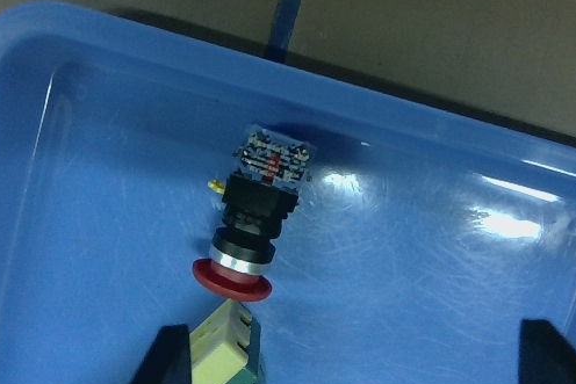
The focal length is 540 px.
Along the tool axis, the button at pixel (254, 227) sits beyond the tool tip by 8 centimetres.
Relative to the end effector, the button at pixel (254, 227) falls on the left.
